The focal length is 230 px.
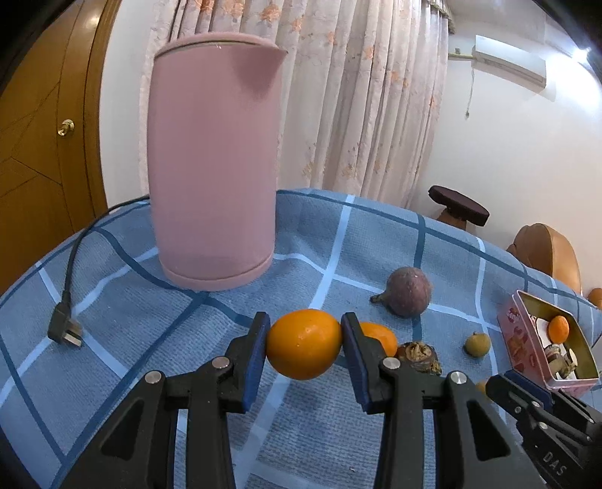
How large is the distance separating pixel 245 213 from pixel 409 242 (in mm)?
201

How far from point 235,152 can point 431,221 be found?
26.6cm

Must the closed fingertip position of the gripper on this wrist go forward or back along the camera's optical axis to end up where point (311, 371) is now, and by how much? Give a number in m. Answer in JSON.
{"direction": "back", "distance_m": 0.029}

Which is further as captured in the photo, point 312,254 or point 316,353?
point 312,254

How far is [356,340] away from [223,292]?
0.155 meters

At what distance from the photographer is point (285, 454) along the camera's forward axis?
10.1 cm

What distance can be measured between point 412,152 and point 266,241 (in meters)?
2.042

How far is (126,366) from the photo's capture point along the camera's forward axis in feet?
0.404

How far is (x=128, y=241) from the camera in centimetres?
22.7

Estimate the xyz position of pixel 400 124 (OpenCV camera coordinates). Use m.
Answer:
(0.756, -1.042, 1.459)

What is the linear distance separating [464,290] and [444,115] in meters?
2.496

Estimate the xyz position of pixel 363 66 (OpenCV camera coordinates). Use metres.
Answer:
(0.317, -1.013, 0.867)

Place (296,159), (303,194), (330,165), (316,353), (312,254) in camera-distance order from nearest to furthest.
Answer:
1. (316,353)
2. (312,254)
3. (303,194)
4. (296,159)
5. (330,165)

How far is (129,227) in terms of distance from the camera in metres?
0.243

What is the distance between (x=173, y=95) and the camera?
0.378 ft

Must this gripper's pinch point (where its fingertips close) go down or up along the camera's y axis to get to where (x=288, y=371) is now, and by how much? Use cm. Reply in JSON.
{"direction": "down", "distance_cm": 1.9}

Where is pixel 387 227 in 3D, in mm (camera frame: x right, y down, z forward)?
(106, -40, 277)

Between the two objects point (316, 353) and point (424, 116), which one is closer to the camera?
point (316, 353)

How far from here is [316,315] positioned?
0.362 feet

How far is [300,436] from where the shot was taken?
0.375 feet

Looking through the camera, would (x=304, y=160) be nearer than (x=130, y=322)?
No

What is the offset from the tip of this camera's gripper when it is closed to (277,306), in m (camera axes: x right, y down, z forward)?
(-0.023, 0.008, 0.076)

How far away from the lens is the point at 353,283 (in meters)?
0.255

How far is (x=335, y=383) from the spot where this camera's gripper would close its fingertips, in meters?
0.065

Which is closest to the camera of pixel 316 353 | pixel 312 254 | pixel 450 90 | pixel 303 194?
pixel 316 353

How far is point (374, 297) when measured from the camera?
0.230 m

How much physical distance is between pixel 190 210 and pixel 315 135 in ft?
3.330
